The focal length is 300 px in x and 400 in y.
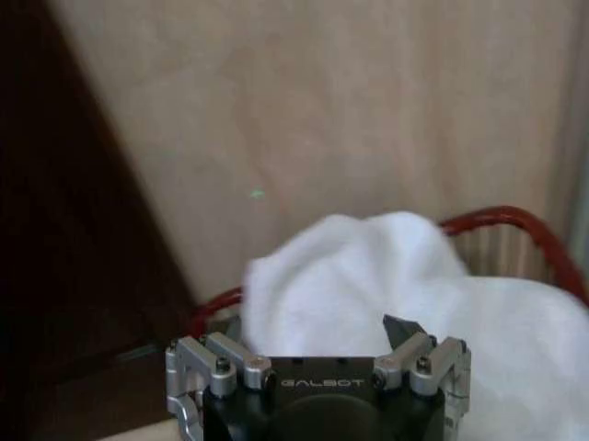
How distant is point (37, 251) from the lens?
21.66 inches

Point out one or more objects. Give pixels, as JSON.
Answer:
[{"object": "towel", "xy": [386, 277]}]

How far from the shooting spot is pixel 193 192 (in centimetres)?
39.3

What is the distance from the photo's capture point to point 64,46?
11.93 inches

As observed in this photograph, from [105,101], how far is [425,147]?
0.388m

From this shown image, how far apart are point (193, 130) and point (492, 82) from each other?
363 mm

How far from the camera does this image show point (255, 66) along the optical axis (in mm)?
336

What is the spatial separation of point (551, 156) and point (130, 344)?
31.80 inches

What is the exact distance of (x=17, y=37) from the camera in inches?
11.74

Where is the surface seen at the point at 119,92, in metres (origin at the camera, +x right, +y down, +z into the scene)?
(-0.205, -0.114, 0.339)

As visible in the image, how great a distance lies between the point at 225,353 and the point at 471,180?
15.32 inches

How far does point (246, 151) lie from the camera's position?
37.4 centimetres

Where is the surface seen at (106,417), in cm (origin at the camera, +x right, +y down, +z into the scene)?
(-49.5, 37.6, 76.1)

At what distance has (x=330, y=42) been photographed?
1.081 ft

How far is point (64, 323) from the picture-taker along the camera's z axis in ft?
2.067

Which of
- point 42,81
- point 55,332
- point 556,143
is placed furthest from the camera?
point 55,332

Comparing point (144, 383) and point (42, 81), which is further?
point (144, 383)
